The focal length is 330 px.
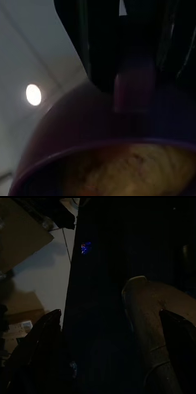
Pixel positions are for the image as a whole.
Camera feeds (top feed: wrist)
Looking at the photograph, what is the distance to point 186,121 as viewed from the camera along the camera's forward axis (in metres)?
0.115

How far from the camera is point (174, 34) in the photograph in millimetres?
74

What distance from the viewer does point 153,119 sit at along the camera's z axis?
10.7cm

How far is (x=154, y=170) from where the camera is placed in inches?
5.59

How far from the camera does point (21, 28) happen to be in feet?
3.476

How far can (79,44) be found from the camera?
0.251 feet

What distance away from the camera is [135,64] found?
84mm

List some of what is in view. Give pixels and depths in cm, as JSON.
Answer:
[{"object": "food", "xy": [127, 179], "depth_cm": 14.4}]

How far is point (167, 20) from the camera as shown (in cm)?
7.3

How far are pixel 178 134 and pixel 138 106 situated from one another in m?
0.018

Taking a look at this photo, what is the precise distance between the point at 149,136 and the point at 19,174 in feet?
0.201

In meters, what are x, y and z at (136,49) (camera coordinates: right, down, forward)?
(0.010, -0.012, 0.087)

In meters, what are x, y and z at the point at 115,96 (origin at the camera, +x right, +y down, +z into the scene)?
(0.005, 0.000, 0.096)
